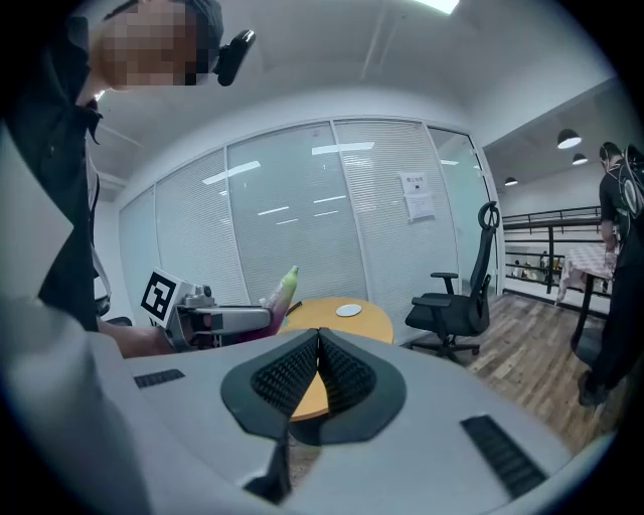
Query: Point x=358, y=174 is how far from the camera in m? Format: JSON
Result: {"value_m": 1.27}
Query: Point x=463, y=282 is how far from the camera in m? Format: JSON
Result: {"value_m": 1.35}
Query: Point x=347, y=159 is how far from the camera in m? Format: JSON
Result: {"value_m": 1.26}
